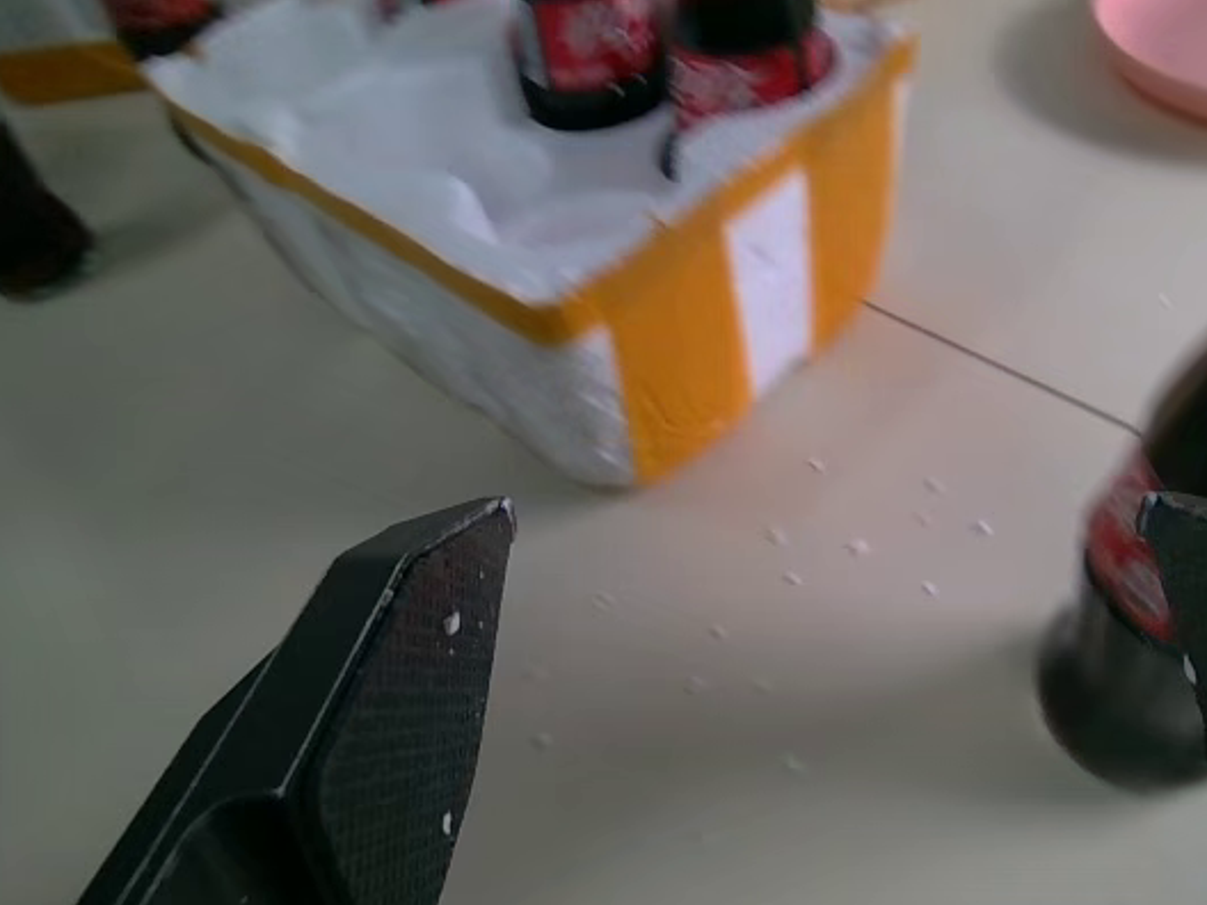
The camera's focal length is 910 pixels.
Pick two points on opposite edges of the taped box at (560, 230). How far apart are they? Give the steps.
Actual size ≈ 24.2 cm
Endpoints: (236, 191), (876, 268)
Size in pixels = √((876 - 236)² + (268 - 191)²) = 645 px
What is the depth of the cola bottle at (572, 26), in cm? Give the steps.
Actual size ≈ 4.7 cm
Endpoints: (516, 30), (655, 22)
Size in pixels = √((655 - 516)² + (30 - 22)²) = 139 px
Distance from the camera = focal length × actual size / size in pixels = 910 × 4.7 / 139 = 30.8 cm
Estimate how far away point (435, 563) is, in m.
0.078
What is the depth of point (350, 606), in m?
0.070
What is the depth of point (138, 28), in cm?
43.6
